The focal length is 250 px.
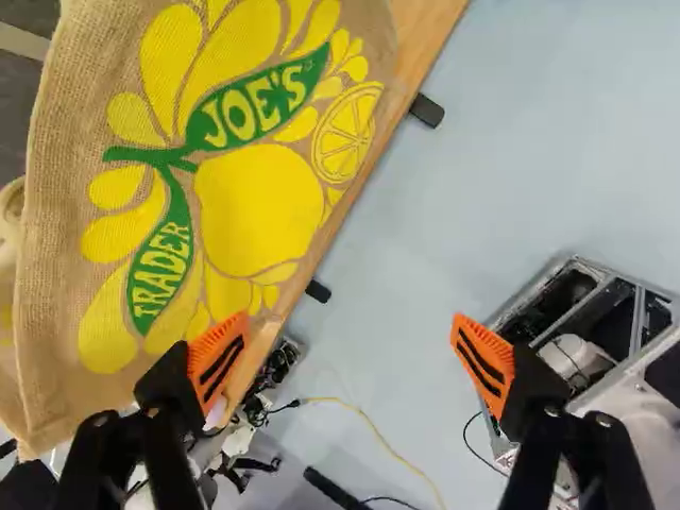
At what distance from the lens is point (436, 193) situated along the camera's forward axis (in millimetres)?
1011

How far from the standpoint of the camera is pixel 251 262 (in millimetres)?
335

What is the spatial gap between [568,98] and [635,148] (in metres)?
0.28

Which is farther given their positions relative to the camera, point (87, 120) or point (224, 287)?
point (224, 287)

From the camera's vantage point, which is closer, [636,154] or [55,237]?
[55,237]

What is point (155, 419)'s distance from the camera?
101 millimetres

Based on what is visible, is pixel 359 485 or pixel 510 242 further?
pixel 359 485

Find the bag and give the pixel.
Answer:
(49,266)

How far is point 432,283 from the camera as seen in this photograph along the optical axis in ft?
3.61

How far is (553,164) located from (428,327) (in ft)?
2.57

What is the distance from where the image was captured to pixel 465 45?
0.87 m

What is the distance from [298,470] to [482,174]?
193.1 centimetres

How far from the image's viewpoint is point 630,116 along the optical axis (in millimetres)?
811

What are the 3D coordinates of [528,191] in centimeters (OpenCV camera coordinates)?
(65.9, -27.0, 93.7)

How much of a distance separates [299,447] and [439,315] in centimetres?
120.0

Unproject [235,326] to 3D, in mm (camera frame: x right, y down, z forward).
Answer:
(-72, 39, 161)

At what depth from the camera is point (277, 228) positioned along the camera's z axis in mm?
333

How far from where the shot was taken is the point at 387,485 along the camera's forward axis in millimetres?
1445
